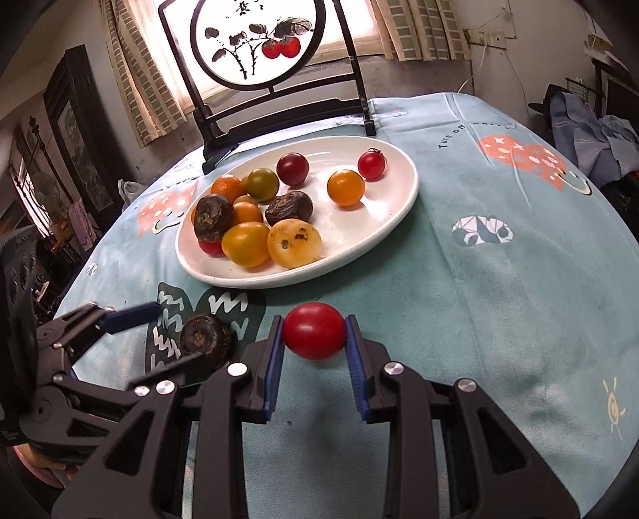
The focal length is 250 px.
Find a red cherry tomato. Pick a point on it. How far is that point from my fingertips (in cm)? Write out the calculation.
Where the fingertips would meet: at (318, 328), depth ~ 12.9 cm
Red cherry tomato: at (314, 330), depth ~ 10.6 cm
Forward = object depth - fingertip depth = 10.6 - 12.9 = -2.3 cm
Right of the fingertips ~ -0.2 cm
Down from the fingertips ~ -0.5 cm
Straight-line distance = sqrt(forward**2 + right**2 + down**2) = sqrt((-2.3)**2 + (-0.2)**2 + (-0.5)**2) = 2.4 cm
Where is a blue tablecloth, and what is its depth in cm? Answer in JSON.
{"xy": [499, 303], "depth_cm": 11.9}
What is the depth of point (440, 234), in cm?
17.0
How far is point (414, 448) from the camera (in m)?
0.043
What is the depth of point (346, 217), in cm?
22.1
